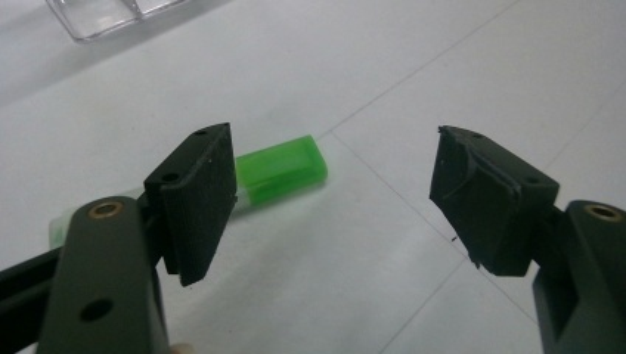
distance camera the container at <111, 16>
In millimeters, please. 218 mm
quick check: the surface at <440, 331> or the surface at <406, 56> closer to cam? the surface at <440, 331>
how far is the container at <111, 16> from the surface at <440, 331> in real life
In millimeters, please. 273 mm
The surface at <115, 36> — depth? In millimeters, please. 210 mm
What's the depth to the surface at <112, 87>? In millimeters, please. 189 mm
